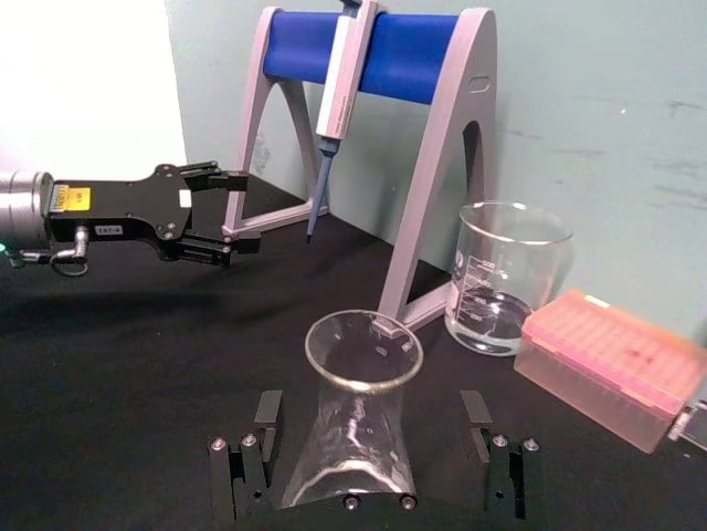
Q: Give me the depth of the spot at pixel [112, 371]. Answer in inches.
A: I'd estimate 13.7 inches.
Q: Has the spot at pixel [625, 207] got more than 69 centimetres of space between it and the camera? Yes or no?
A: No.
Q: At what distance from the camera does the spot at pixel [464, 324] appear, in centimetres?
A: I'd estimate 39.2 centimetres.
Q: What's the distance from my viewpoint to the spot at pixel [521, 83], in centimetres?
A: 39.7 centimetres or so.
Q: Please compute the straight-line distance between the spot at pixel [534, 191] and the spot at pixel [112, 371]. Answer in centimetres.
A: Around 40.7 centimetres.
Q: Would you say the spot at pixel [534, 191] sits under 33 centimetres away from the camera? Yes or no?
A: No.
